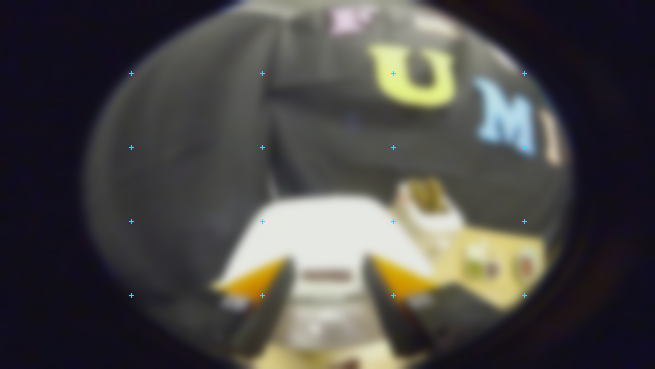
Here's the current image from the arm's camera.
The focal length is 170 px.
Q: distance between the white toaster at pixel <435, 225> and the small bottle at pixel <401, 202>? 9.9 centimetres
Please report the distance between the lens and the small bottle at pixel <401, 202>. 34.1 centimetres
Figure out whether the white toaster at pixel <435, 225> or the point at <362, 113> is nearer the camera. the white toaster at pixel <435, 225>
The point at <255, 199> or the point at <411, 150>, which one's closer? the point at <411, 150>
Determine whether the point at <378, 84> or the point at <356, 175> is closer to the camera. the point at <378, 84>
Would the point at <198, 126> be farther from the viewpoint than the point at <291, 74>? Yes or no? no
